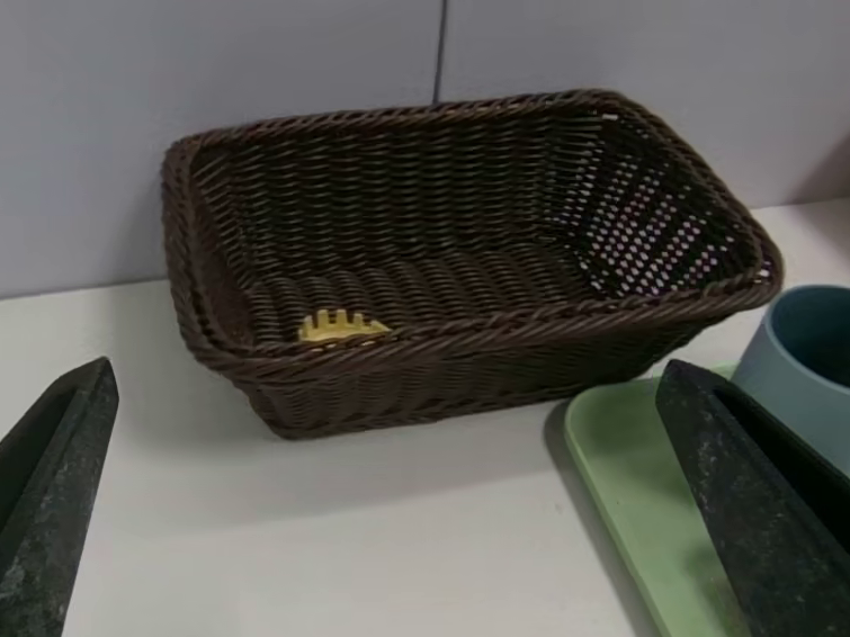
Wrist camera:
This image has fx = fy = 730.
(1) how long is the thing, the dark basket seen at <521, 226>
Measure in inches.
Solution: 11.6 inches
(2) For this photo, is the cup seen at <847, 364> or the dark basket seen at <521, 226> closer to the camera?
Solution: the cup
